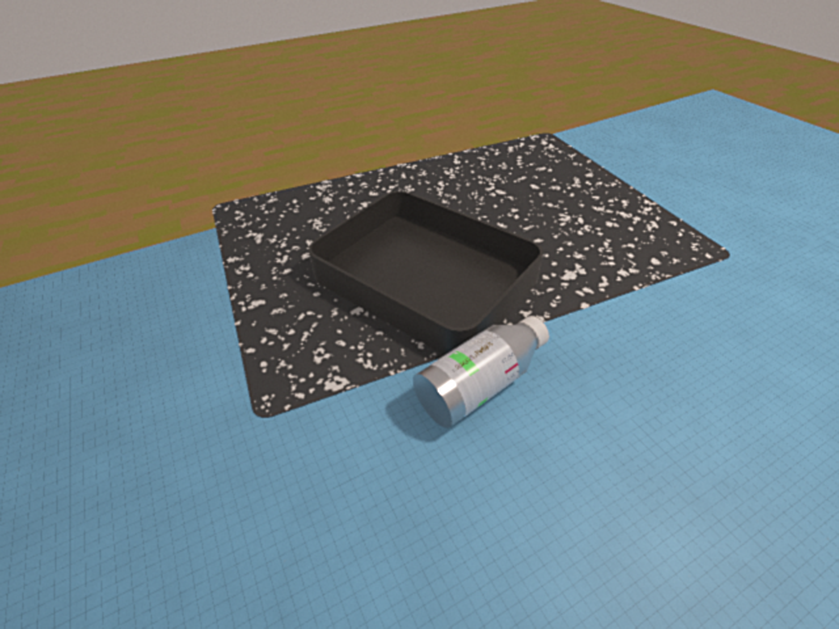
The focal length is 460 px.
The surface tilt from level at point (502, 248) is 89°.
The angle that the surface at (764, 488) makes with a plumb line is 90°.
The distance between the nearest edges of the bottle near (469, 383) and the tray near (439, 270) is 0.2 inches.
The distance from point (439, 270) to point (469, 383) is 7.9 inches.
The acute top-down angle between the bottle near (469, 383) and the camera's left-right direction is 38°.
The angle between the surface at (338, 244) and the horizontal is 89°.
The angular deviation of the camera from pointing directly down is 45°.
